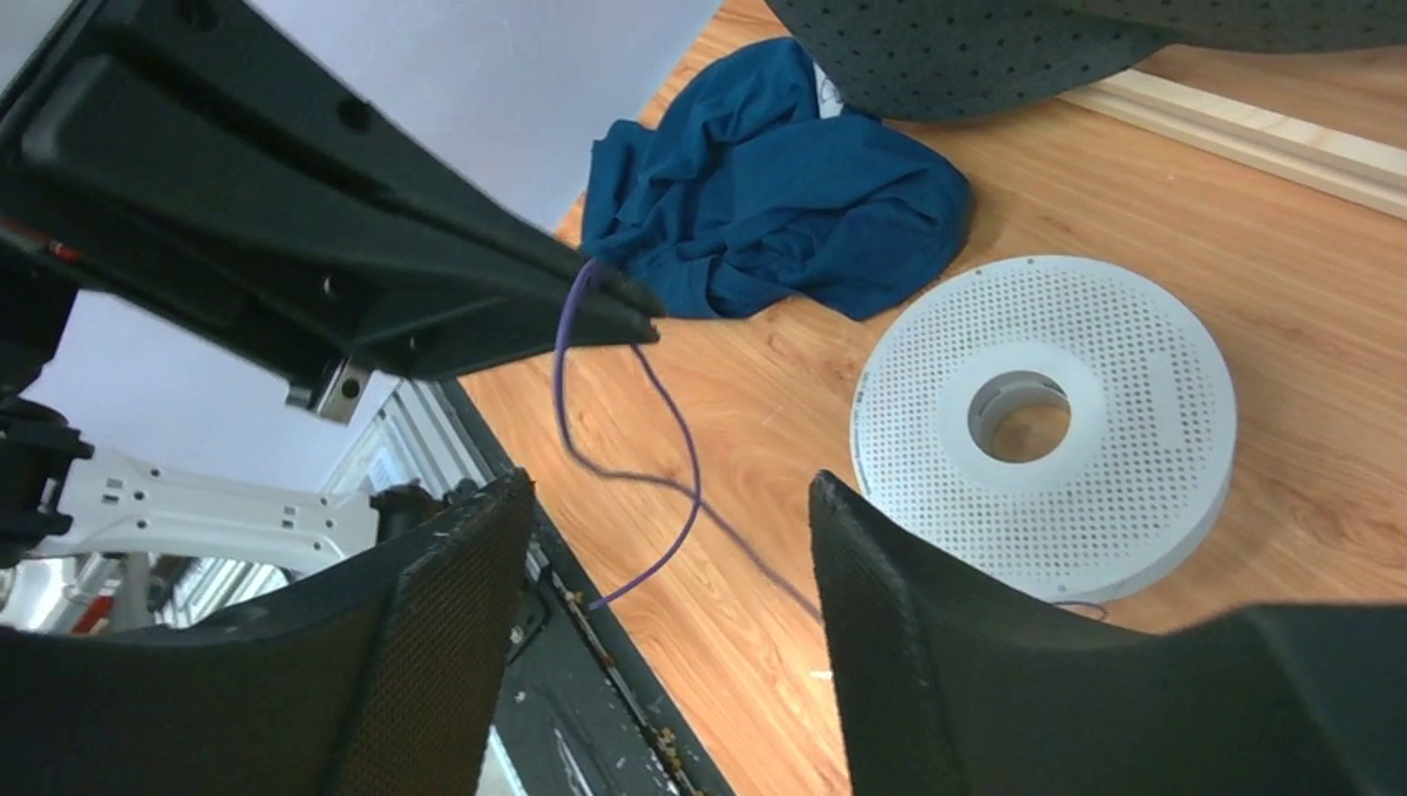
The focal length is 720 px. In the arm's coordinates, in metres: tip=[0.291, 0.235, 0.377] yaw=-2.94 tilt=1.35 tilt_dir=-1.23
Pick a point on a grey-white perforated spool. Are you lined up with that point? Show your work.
Grey-white perforated spool: at (1042, 330)
Spot straight below the gripper: (1006, 648)
Gap right in the image ≈ 0.062 m
Gap up in the image ≈ 0.163 m
Image right, in the arm's axes = (cos(yaw), sin(yaw)) = (cos(-2.94), sin(-2.94)) = (-0.980, -0.200)
Image up, in the arm's axes = (-sin(yaw), cos(yaw)) = (0.200, -0.980)
Move = gap right · image right + gap up · image up = 0.062 · (-0.980, -0.200) + 0.163 · (0.200, -0.980) = (-0.028, -0.172) m
Goal = tip + move = (0.291, 0.235) + (-0.028, -0.172) = (0.263, 0.063) m
Distance to move = √((-0.028)² + (-0.172)²) = 0.174 m
Lined up (within 0.02 m)? 0.174 ≥ 0.02, so no
